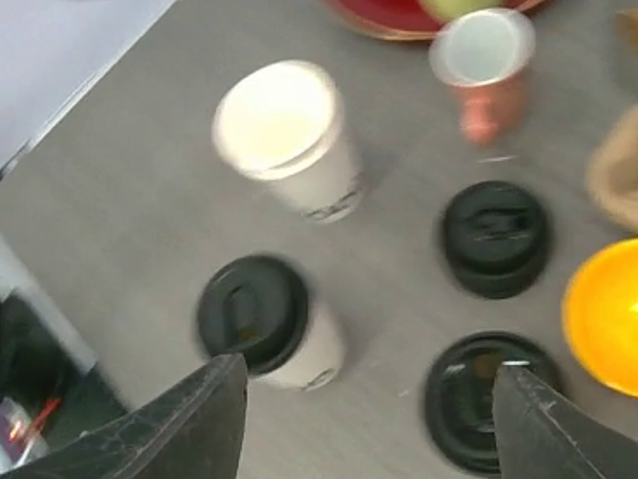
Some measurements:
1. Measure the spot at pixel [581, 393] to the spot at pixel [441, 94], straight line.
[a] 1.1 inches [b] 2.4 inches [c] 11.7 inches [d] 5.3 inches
c
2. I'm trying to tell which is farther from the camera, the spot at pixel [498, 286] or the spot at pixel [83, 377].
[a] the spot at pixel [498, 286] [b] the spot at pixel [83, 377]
b
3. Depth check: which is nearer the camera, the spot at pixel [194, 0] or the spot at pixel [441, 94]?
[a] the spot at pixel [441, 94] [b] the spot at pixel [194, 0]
a
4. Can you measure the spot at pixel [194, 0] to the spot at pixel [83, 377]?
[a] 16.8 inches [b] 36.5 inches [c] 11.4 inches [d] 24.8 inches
a
